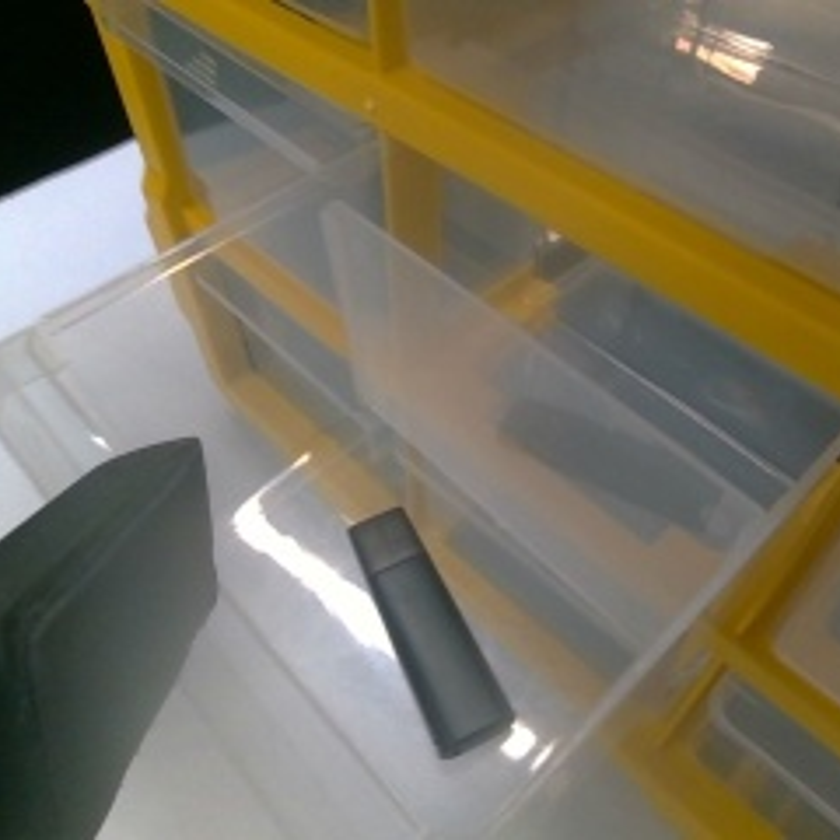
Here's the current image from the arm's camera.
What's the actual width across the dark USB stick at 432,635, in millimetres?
Approximately 18 mm.
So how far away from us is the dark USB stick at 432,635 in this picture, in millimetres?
Approximately 178 mm.
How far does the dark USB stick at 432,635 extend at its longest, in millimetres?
Approximately 61 mm.
